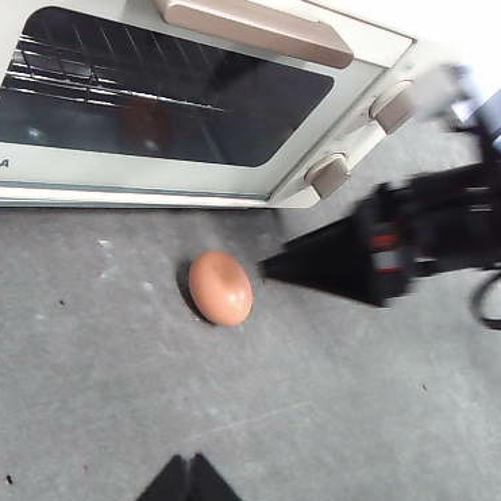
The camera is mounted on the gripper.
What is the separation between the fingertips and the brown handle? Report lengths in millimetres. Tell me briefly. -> Looks like 244 millimetres.
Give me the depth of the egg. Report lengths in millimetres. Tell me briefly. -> Roughly 456 millimetres from the viewpoint.
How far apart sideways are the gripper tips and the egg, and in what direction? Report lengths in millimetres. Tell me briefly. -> Best guess: 22 millimetres to the right.
